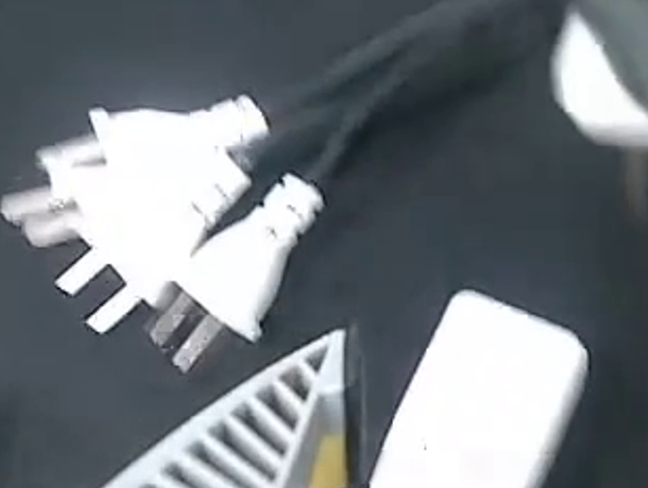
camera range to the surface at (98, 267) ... 0.257 meters
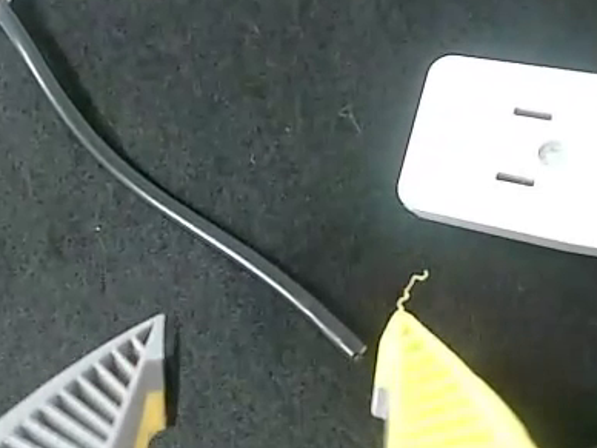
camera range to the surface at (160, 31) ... 0.171 meters
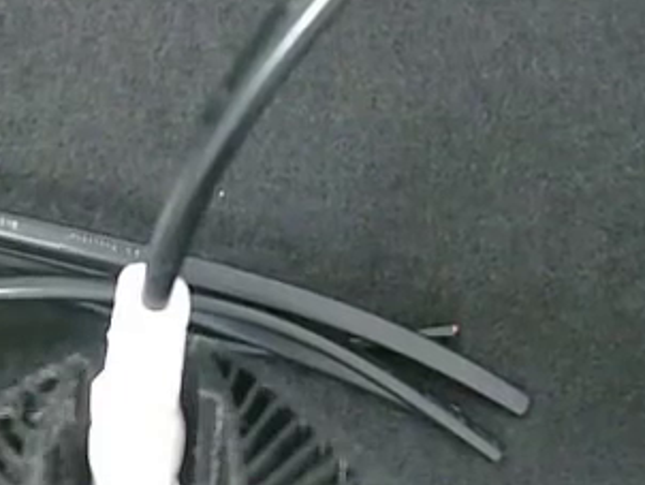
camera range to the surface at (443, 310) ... 0.189 meters
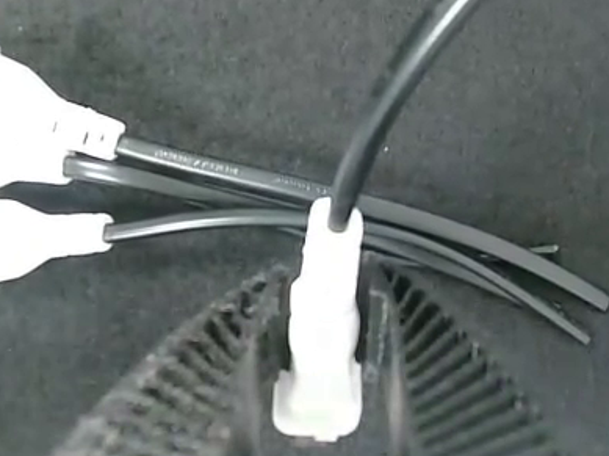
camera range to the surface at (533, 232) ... 0.181 meters
